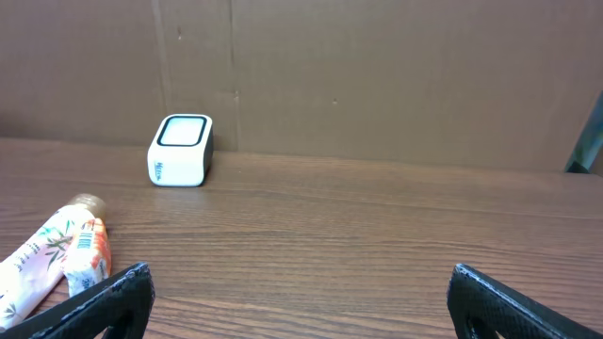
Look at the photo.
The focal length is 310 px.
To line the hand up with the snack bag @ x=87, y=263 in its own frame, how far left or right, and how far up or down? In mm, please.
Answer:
196mm to the left; 125mm down
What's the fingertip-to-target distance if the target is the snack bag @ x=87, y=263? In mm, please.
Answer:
approx. 274mm
